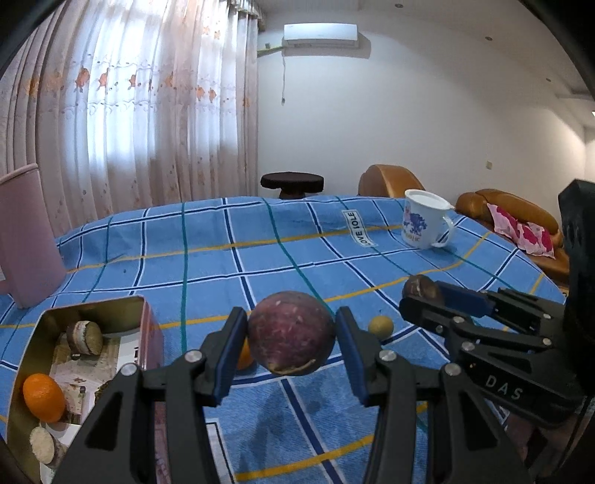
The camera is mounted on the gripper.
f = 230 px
(1) Estimate the camera's range to the small yellow fruit at (380, 326). Tell me briefly.
Solution: Approximately 7.8 in.
(2) Compared with the spot at pixel (371, 419), is the round purple fruit at (290, 331) farther from the camera?
Solution: No
(3) Depth reading at the spot at pixel (378, 152)? Tell me briefly.
Solution: That's 85.5 in.
(4) Find the depth of the spot at pixel (256, 366). Tell me briefly.
Solution: 6.9 in from the camera.
(5) Answer this for the image: the spot at pixel (340, 381) closer to the camera than the spot at pixel (323, 243)?
Solution: Yes
